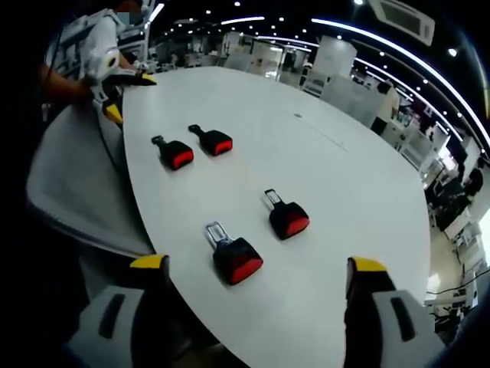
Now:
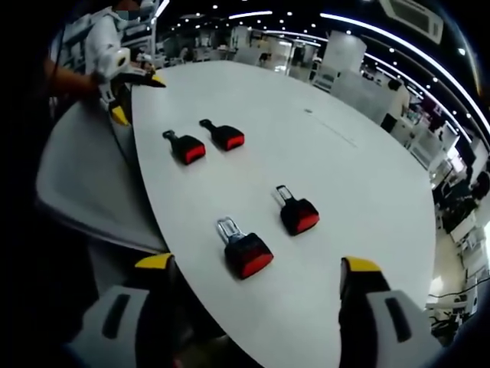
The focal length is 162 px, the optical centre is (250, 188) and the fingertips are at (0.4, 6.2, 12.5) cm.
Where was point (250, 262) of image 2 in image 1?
[239, 268]
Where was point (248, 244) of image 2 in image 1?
[236, 250]
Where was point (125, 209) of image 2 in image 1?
[113, 214]
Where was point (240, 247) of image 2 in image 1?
[228, 252]
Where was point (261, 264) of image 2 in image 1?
[250, 270]
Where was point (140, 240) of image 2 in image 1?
[128, 246]
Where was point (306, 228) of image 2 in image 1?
[296, 232]
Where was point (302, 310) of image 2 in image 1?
[295, 314]
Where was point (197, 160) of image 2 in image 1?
[185, 165]
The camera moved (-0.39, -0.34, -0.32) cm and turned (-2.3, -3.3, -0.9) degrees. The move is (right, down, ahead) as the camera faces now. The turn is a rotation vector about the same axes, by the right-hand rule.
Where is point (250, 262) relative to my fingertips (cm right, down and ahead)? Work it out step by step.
Same point in image 1: (239, 268)
Lens distortion: small
Corrected for the turn = (239, 268) rotated by (2.3, 3.3, 0.9) degrees = (247, 260)
Shift in x = 247 - 250 = -3 px, too small to triangulate
Depth: about 17.6 cm
Right of the camera: about 0.0 cm
Down from the camera: about 8.8 cm
From the fingertips = (right, down, depth) - fingertips = (0.0, 8.8, 17.6) - (0.4, 6.2, 12.5) = (-0.4, 2.6, 5.1) cm
Is that point where the fingertips would close? no
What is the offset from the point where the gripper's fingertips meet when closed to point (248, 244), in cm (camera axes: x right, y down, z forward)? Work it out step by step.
Same point in image 1: (236, 250)
Lens distortion: small
Corrected for the turn = (236, 250) rotated by (2.3, 3.3, 0.9) degrees = (245, 242)
Shift in x = 245 - 248 = -3 px, too small to triangulate
Depth: about 19.1 cm
Right of the camera: about -0.3 cm
Down from the camera: about 7.0 cm
From the fingertips = (right, down, depth) - fingertips = (-0.3, 7.0, 19.1) - (0.4, 6.2, 12.5) = (-0.7, 0.8, 6.6) cm
Is that point where the fingertips would close? no
